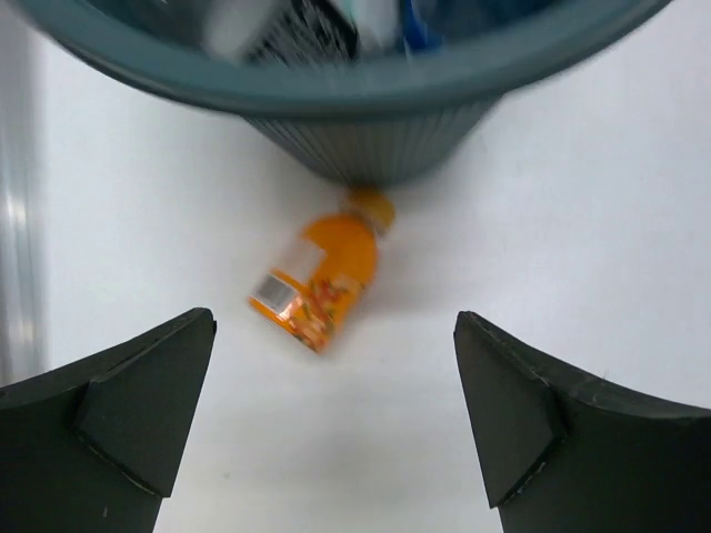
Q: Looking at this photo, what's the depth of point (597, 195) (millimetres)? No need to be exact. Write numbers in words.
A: three hundred twenty-three millimetres
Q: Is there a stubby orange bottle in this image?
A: yes
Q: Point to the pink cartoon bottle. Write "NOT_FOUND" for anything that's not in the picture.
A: NOT_FOUND
